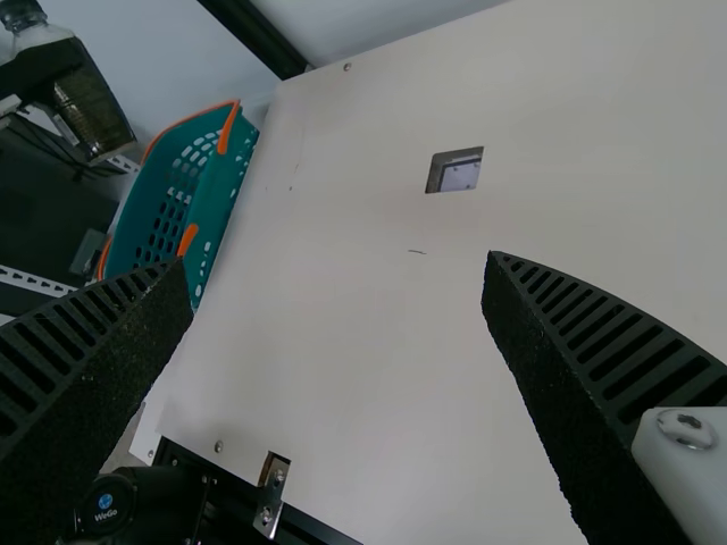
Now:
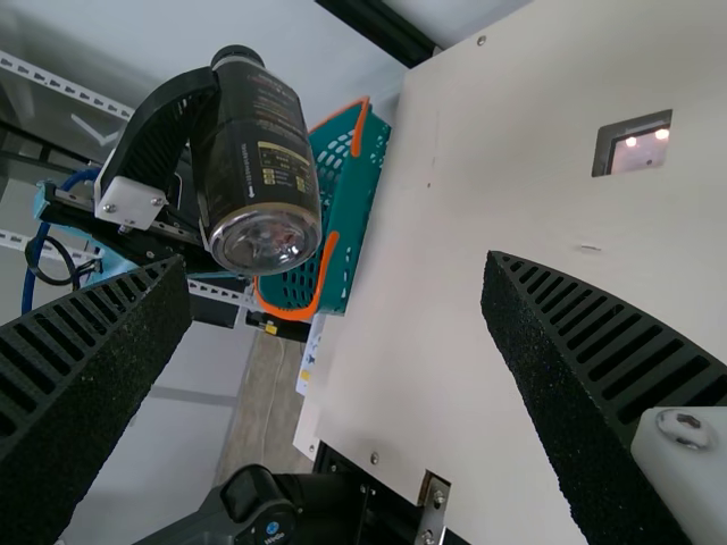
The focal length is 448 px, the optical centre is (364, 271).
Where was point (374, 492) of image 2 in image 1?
[215, 481]
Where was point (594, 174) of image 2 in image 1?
[427, 191]
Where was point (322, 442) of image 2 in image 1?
[163, 437]
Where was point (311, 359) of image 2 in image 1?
hidden
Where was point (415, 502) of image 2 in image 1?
[255, 483]
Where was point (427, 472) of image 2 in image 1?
[270, 454]
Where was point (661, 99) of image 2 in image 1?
[477, 138]
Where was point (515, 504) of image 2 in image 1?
[345, 472]
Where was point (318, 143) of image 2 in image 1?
[184, 138]
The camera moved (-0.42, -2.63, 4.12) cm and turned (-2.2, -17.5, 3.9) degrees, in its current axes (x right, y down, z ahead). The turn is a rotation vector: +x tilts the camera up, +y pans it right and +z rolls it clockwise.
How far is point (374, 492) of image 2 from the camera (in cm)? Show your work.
Same point in image 1: (215, 481)
Lens distortion: small
Corrected for the turn = (215, 481) rotated by (2.2, 17.5, -3.9) degrees = (371, 456)
Parallax in y = 456 - 492 = -36 px
Pixels from centre = 456 - 271 = 185 px
Depth = (focal length * move down - pixels from centre * move ahead) / parallax = (448 * (-2.63) - 185 * 4.12) / (-36) = (-1178.24 - 762.2) / (-36) = -1940.44 / (-36) = 53.9 cm
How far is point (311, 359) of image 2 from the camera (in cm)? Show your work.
Same point in image 1: hidden, so can't triangulate
Depth: about 128.1 cm
